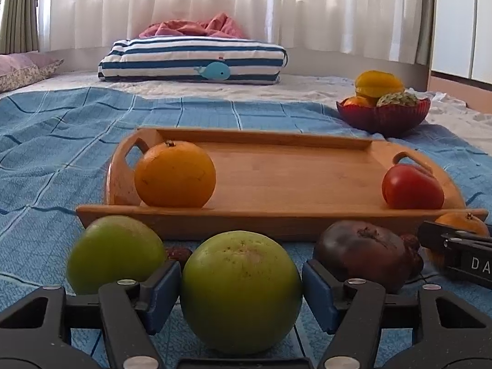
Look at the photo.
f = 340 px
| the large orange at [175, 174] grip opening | 65 millimetres |
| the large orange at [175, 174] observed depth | 254 millimetres |
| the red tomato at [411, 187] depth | 290 millimetres |
